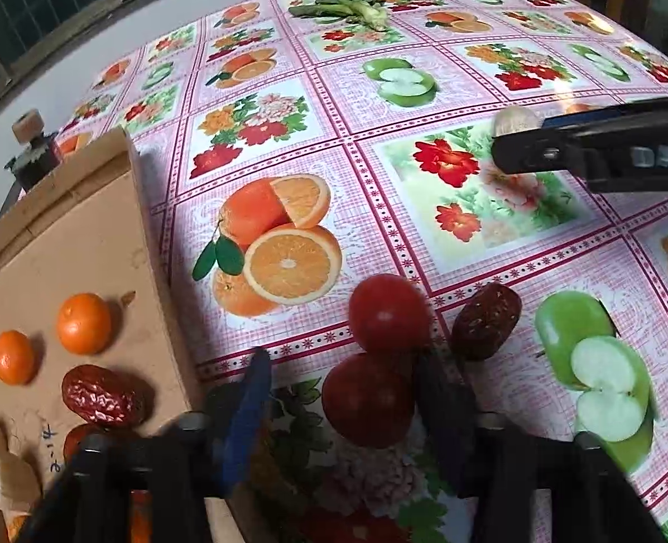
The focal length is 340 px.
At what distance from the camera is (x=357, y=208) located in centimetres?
17.5

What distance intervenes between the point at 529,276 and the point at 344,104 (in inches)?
6.94

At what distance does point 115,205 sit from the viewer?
0.215 metres

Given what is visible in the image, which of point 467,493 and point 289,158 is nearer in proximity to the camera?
point 467,493

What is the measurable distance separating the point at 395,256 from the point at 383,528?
11.5 cm

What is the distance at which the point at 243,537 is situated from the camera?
73 mm

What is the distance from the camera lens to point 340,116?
0.732 feet

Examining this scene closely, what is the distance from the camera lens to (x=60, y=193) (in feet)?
0.700

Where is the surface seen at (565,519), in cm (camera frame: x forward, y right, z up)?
(4.8, 5.1, -5.6)

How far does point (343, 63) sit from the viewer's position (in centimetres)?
26.8

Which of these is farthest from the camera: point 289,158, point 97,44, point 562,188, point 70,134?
point 97,44

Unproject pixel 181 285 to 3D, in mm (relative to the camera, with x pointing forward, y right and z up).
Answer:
(170, -81, -8)

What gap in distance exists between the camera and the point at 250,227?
7.14 inches

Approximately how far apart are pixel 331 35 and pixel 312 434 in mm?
383

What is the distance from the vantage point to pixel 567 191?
157 millimetres

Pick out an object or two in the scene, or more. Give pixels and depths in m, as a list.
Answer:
- red date (100, 394): 0.114 m
- cardboard box (77, 235): 0.207 m
- tablecloth (413, 67): 0.247 m

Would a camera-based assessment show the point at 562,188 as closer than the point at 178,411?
No

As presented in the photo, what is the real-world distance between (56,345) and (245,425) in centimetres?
16.1
